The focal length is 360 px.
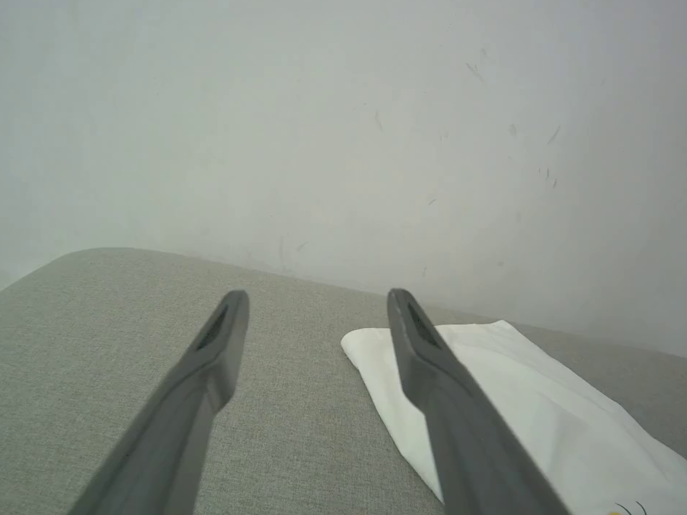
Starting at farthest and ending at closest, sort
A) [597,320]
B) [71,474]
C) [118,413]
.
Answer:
[597,320] → [118,413] → [71,474]

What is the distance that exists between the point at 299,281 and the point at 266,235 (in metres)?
0.170

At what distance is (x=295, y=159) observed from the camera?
1.877ft

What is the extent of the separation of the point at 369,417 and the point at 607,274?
58.4 cm

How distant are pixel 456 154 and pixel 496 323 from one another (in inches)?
10.48

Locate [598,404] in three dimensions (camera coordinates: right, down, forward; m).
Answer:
(0.258, 0.149, 0.366)

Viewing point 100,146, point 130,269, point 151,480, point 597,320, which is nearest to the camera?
point 151,480

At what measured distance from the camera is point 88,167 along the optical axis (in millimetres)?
587

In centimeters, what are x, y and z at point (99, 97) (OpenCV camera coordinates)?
(-38.5, -25.2, 53.3)

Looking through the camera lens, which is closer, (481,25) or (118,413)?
(118,413)

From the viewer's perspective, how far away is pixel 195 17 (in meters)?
0.481

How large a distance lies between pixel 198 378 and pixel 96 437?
9.77 inches

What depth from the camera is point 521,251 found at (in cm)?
63.6

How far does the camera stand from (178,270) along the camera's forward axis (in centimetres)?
47.1

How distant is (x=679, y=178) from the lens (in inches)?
22.60

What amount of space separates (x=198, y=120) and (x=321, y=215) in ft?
0.813

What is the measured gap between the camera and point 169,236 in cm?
64.1

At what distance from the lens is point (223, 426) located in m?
0.271

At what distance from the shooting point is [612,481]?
0.925ft

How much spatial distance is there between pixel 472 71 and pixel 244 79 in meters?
0.335

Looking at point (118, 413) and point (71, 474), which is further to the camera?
point (118, 413)

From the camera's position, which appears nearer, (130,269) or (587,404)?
(587,404)

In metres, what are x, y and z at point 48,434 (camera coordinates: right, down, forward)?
(-0.208, 0.126, 0.240)
